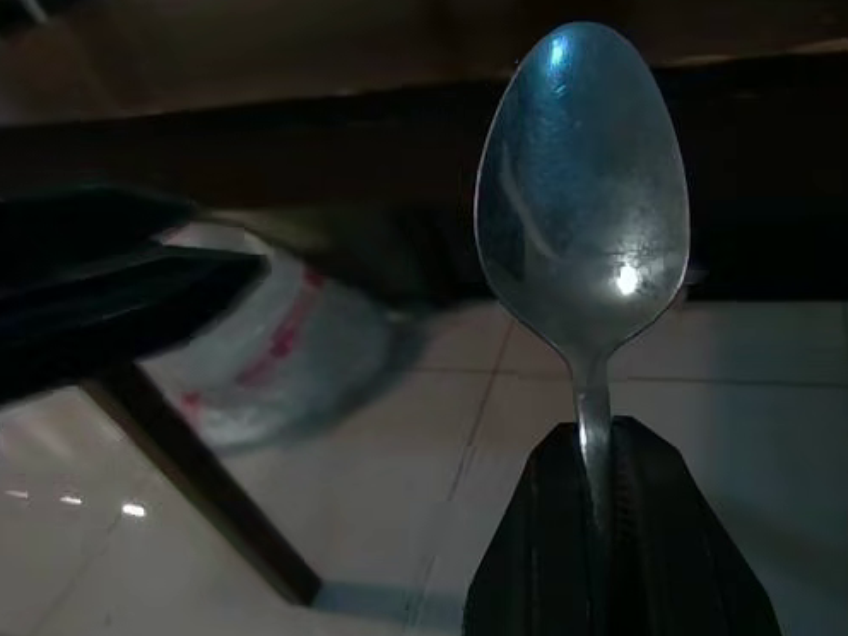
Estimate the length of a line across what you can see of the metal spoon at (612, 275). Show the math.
Actual size ≈ 3.7 cm
Endpoints: (484, 275), (684, 275)
Size in pixels = 684 - 484 = 200 px
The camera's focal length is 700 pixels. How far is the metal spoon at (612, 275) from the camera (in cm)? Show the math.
Distance = focal length × actual size / size in pixels = 700 × 3.7 / 200 = 12.9 cm
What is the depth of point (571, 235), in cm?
12.3
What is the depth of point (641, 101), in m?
0.125
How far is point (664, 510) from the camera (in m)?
0.080
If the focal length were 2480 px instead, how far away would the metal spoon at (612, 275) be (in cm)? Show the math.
Distance = focal length × actual size / size in pixels = 2480 × 3.7 / 200 = 45.9 cm
